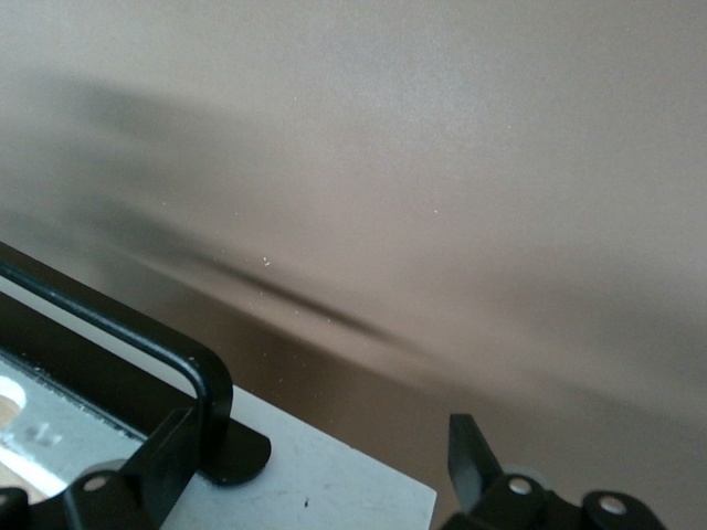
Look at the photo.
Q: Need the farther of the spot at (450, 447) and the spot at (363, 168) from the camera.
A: Farther: the spot at (363, 168)
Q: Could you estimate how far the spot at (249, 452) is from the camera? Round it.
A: I'd estimate 0.16 meters.
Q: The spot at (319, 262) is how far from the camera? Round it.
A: I'd say 0.29 meters.
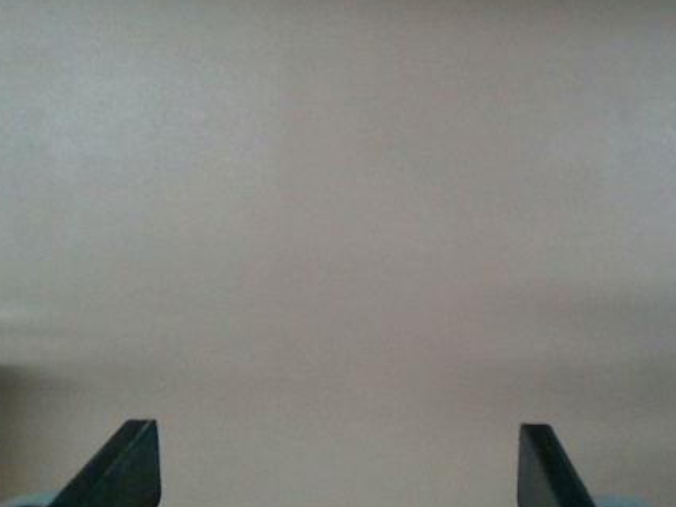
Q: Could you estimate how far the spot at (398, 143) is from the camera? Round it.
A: I'd estimate 0.52 meters.
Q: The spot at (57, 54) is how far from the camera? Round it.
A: I'd say 0.54 meters.
